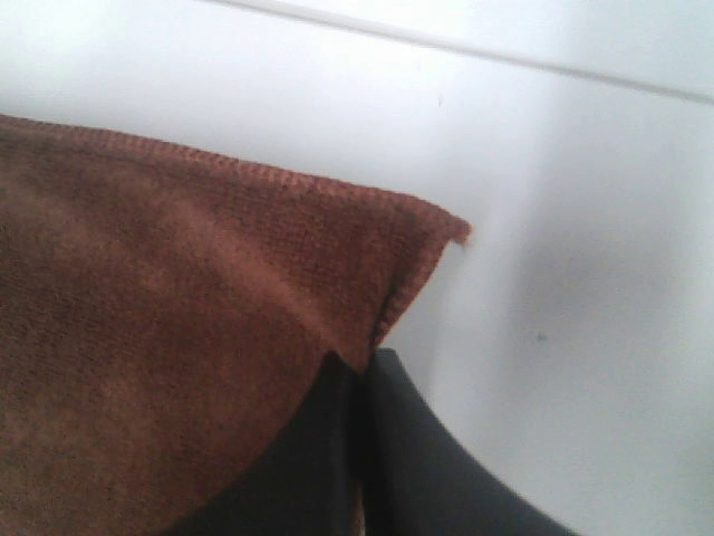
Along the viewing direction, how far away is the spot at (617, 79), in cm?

19.1 centimeters

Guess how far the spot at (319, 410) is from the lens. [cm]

9.1 centimeters

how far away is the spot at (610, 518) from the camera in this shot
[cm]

17.7 centimeters

